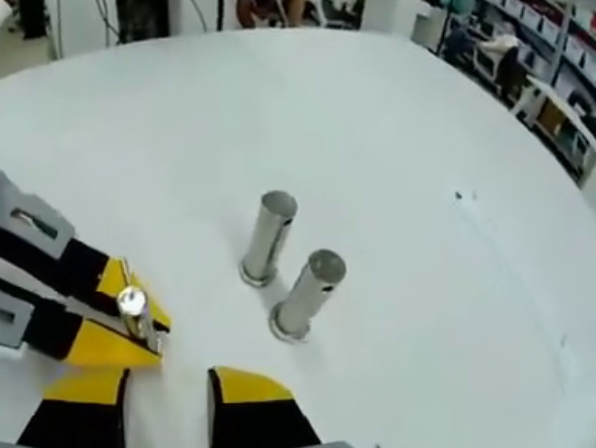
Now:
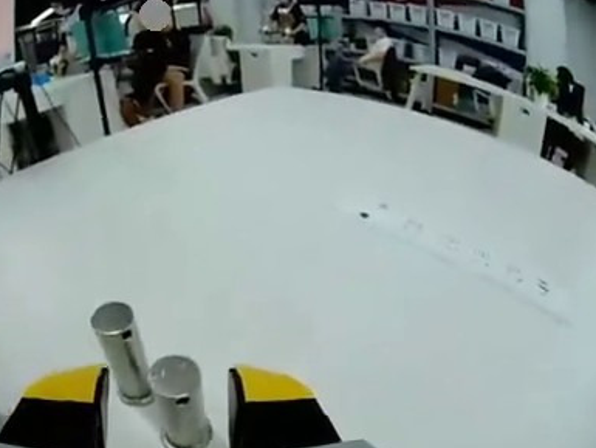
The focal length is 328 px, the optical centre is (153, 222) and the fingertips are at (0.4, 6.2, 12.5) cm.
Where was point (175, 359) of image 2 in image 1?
[329, 253]
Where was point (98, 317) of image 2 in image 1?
[269, 199]
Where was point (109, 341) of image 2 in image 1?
[267, 222]
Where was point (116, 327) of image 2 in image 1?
[282, 213]
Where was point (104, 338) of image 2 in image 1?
[265, 218]
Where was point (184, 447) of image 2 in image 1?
[288, 332]
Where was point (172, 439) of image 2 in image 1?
[281, 322]
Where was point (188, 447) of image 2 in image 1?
[291, 333]
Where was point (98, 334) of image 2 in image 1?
[262, 212]
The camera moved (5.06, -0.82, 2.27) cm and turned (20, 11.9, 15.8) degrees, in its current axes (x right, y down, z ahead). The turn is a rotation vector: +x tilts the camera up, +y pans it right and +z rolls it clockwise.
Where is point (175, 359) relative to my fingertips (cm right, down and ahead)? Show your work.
In image 1: (329, 253)
Lens distortion: too large to triangulate
Depth by eye ≈ 11.6 cm
Right of the camera ≈ 0.9 cm
Down from the camera ≈ 5.2 cm
From the fingertips = (right, down, depth) - fingertips = (0.9, 5.2, 11.6) - (0.4, 6.2, 12.5) = (0.5, -1.0, -0.9) cm
Between the fingers? maybe
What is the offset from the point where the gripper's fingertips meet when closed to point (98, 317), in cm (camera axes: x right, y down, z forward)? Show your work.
In image 1: (269, 199)
Lens distortion: small
Without the rotation = (269, 199) rotated by (-20, -11.9, -15.8) degrees = (204, 292)
Parallax in x = 204 - 98 = 106 px
Pixels from centre = 204 - 153 = 51 px
Depth = (focal length · move right - pixels from centre · move ahead) / parallax = (328 · 5.06 - 51 · 2.27) / 106 = (1659.68 - 115.77) / 106 = 1543.91 / 106 = 14.6 cm
Right of the camera ≈ -2.5 cm
Down from the camera ≈ 4.4 cm
From the fingertips = (right, down, depth) - fingertips = (-2.5, 4.4, 14.6) - (0.4, 6.2, 12.5) = (-2.9, -1.8, 2.1) cm
Between the fingers? no
